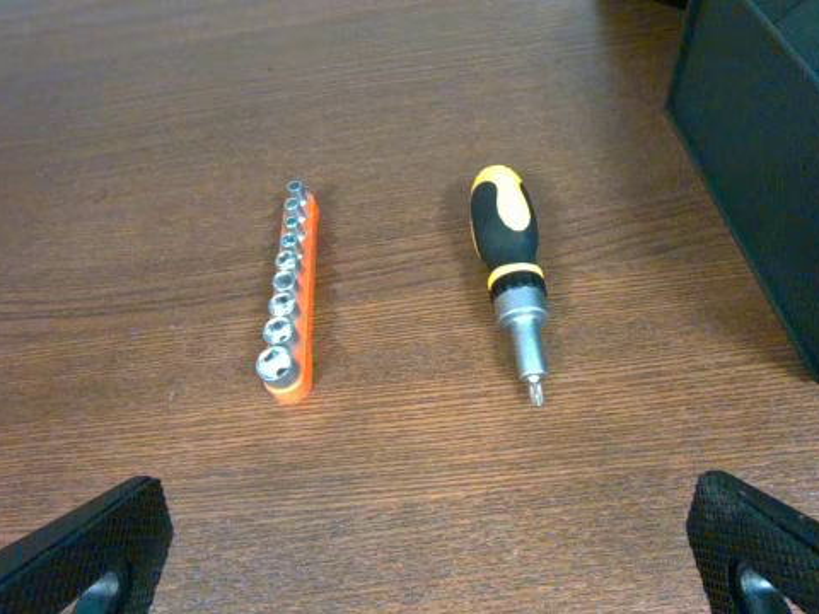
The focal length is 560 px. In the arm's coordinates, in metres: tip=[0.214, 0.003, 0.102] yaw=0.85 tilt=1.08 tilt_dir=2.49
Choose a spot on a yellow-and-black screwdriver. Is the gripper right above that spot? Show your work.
Yellow-and-black screwdriver: pixel (502, 212)
Going straight down, the gripper lands at: (471, 601)
Offset right in the image ~ 0.020 m
Offset up in the image ~ 0.151 m
Image right, in the arm's axes = (cos(yaw), sin(yaw)) = (cos(0.85), sin(0.85)) = (0.660, 0.751)
Image up, in the arm's axes = (-sin(yaw), cos(yaw)) = (-0.751, 0.660)
Move = offset right * image right + offset up * image up = 0.020 * (0.660, 0.751) + 0.151 * (-0.751, 0.660) = (-0.100, 0.115) m
Target = tip + move = (0.214, 0.003) + (-0.100, 0.115) = (0.114, 0.118) m
Length of the move = sqrt((-0.100)**2 + 0.115**2) = 0.152 m
Lined up (within 0.02 m)? 0.152 >= 0.02, so no
